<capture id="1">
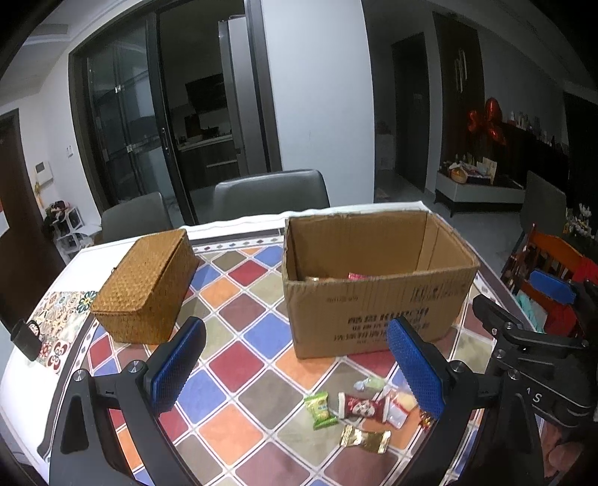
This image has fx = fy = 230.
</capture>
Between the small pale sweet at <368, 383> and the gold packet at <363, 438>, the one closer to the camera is the gold packet.
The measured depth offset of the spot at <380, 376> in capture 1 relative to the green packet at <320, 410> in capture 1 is 3.7 centimetres.
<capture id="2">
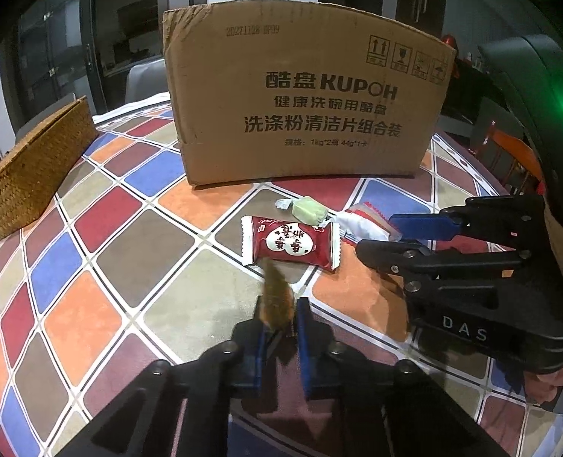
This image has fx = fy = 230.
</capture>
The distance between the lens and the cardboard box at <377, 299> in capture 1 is 22.7 centimetres.
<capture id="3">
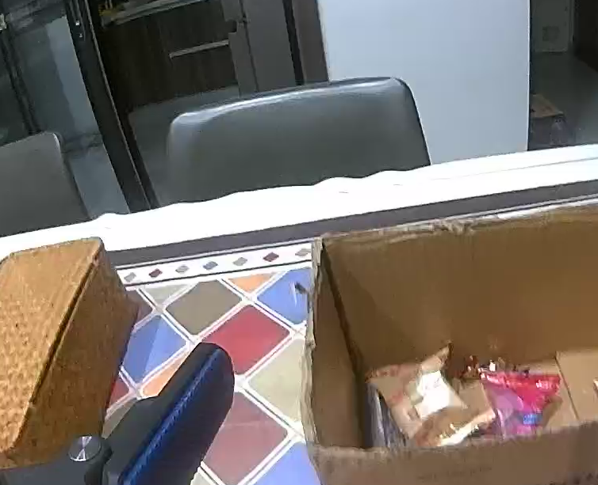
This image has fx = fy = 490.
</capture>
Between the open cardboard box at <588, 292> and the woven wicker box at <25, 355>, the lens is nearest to the open cardboard box.
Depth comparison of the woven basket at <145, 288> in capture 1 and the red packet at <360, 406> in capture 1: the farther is the woven basket.
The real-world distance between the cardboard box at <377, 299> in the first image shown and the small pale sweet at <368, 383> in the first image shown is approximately 12.7 centimetres.
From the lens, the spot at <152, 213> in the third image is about 69.8 centimetres away.
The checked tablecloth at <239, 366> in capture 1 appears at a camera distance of 30.7 centimetres.
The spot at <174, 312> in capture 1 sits 38.6 centimetres from the camera.
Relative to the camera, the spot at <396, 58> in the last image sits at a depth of 127.5 centimetres.
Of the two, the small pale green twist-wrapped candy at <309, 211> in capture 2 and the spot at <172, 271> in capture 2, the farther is the small pale green twist-wrapped candy at <309, 211> in capture 2.
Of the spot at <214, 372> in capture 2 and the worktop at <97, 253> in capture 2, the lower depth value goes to the spot at <214, 372> in capture 2.
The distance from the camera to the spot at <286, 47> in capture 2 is 11.6 centimetres.
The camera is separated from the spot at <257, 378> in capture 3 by 41.5 centimetres.
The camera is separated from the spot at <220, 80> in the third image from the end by 250.8 centimetres.
